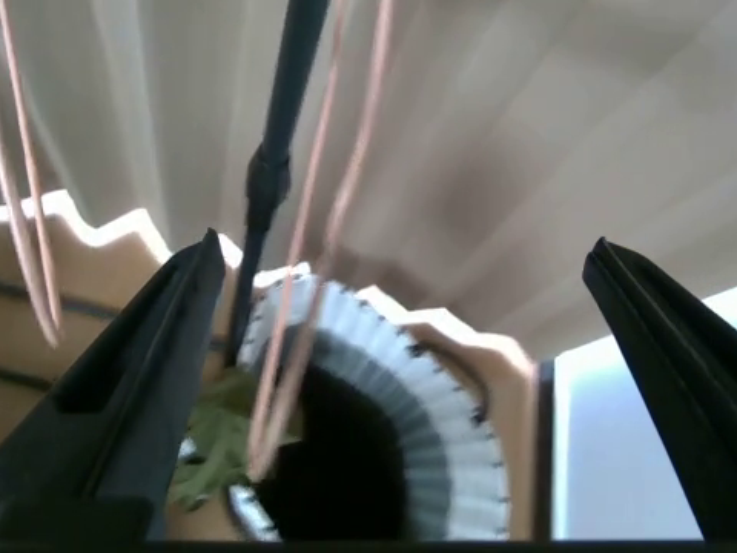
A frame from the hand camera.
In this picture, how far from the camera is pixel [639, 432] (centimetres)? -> 95.3 cm
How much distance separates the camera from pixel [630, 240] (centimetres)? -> 85.4 cm
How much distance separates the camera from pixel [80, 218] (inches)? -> 40.2 in
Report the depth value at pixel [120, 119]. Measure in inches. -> 28.7 in
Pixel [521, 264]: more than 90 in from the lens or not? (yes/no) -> no
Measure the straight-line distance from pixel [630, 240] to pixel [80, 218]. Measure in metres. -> 1.052 m
